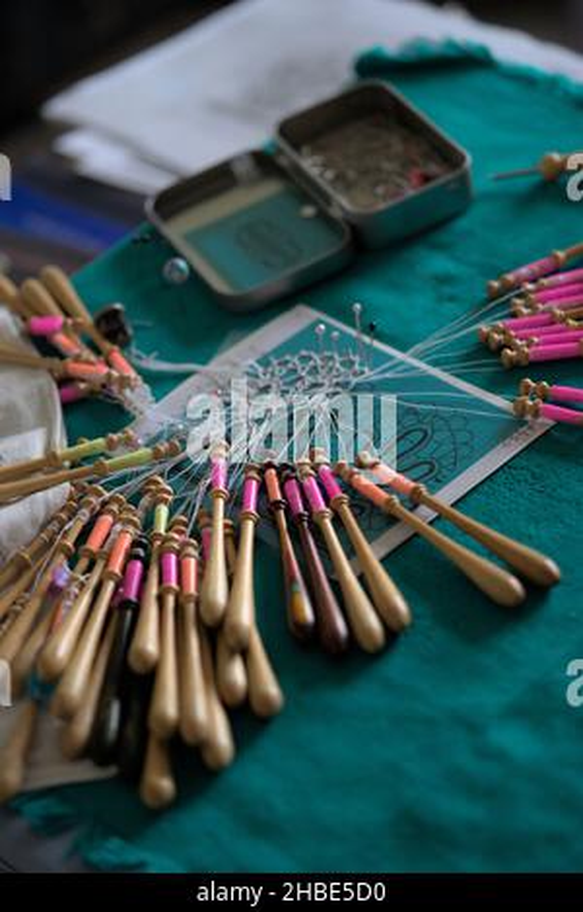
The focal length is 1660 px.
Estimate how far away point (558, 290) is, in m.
0.778
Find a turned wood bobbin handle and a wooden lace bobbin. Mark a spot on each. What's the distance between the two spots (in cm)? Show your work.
Turned wood bobbin handle: pixel (158, 776), depth ≈ 62.5 cm
Wooden lace bobbin: pixel (247, 664), depth ≈ 65.0 cm
Difference in the image plane ≈ 5.1 cm
Depth difference = 65.0 − 62.5 = 2.5 cm
Total distance = √(difference in the image plane² + depth difference²) = √(5.1² + 2.5²) = 5.7 cm
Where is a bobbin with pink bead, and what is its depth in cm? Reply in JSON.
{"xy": [364, 549], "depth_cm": 68.3}
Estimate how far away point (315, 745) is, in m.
0.637
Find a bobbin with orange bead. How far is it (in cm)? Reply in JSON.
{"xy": [96, 619], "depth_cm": 67.1}
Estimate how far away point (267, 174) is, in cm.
89.9
